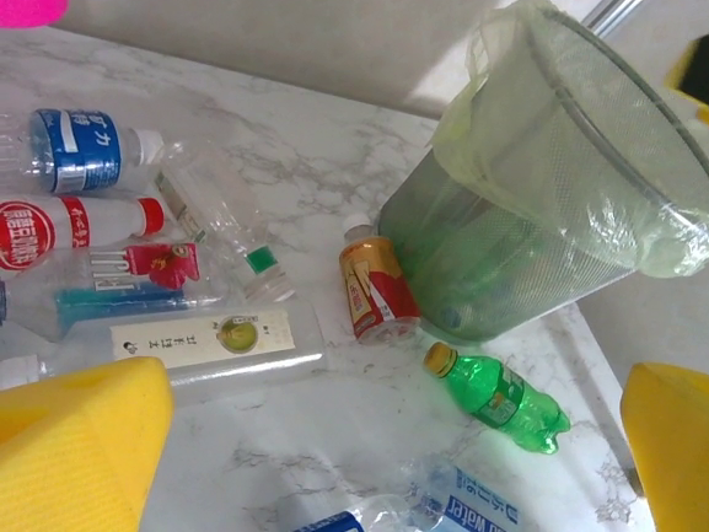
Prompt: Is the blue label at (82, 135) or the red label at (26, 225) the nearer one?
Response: The red label

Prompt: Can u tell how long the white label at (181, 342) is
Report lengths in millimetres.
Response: Approximately 119 millimetres

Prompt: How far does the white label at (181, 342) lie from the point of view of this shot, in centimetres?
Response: Approximately 32.1 centimetres

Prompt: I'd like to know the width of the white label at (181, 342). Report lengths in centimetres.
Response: Approximately 3.3 centimetres

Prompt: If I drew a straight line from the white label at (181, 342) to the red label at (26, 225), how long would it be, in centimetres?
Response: Approximately 12.6 centimetres

